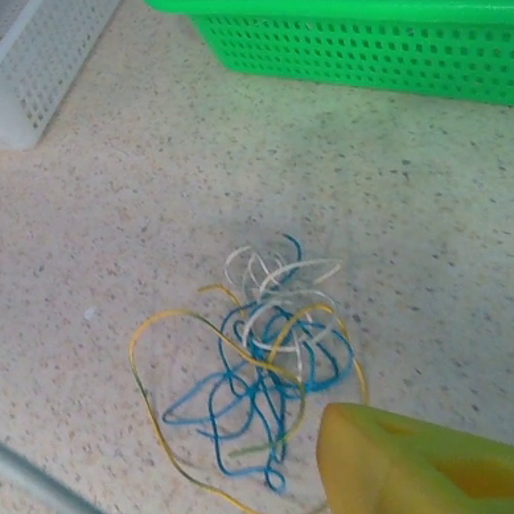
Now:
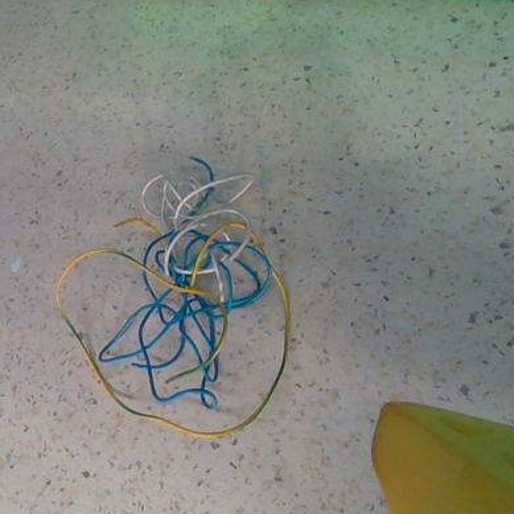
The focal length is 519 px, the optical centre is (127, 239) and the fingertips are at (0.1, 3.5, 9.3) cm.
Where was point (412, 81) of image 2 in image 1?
out of view
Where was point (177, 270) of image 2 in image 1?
[256, 343]
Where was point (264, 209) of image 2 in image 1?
[349, 295]
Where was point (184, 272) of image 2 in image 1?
[262, 347]
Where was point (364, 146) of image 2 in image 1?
[461, 247]
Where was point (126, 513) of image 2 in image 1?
out of view
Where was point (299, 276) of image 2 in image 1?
[380, 369]
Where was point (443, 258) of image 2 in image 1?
out of view
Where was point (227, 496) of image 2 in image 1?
out of view
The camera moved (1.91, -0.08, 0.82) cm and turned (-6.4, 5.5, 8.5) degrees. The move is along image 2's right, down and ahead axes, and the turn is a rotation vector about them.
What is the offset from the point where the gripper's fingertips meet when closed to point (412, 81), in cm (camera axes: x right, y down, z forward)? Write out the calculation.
Same point in image 1: out of view, so can't triangulate
Estimated depth ≈ 27.6 cm
Right of the camera ≈ 15.4 cm
Down from the camera ≈ -8.5 cm
From the fingertips = (right, down, depth) - fingertips = (15.4, -8.5, 27.6) - (0.1, 3.5, 9.3) = (15.3, -12.0, 18.3) cm
Between the fingers? no
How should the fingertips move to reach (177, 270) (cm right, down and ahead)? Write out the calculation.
Same point in image 1: (256, 343)
Lens distortion: small
Without the rotation = (256, 343) rotated by (6.4, -5.5, -8.5) degrees = (212, 267)
Shift in x = 212 - 177 = 35 px
Pixels from centre = 212 - 127 = 85 px
Depth = (focal length · move right - pixels from centre · move ahead) / shift = (519 · 1.91 - 85 · 0.82) / 35 = (991.29 - 69.7) / 35 = 921.59 / 35 = 26.3 cm
Right of the camera = (x - centre x) · depth / focal length = (177 - 127) · 26.3 / 519 = 2.5 cm
Down from the camera = (y - centre y) · depth / focal length = (270 - 239) · 26.3 / 519 = 1.6 cm
From the fingertips = (right, down, depth) - fingertips = (2.5, 1.6, 26.3) - (0.1, 3.5, 9.3) = (2.4, -1.9, 17.0) cm
Between the fingers? no
